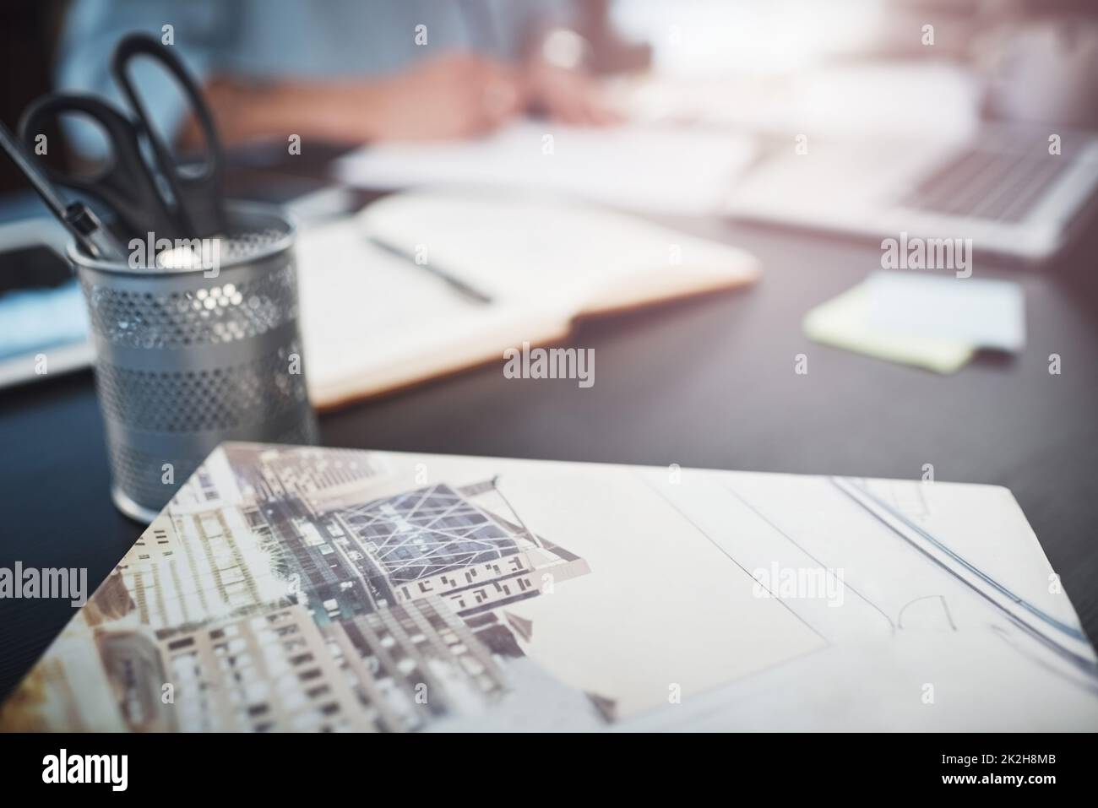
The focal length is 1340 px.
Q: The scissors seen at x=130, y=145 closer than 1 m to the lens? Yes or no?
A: Yes.
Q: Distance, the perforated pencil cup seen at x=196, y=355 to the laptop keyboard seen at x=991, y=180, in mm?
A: 585 mm.
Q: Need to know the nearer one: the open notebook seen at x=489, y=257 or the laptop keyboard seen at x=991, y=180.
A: The open notebook.
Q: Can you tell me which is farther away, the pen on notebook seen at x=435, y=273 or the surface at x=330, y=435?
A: The pen on notebook seen at x=435, y=273.
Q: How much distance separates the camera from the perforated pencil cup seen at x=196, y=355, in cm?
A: 52.9 cm.
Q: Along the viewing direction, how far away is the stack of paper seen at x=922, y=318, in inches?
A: 27.5 in.
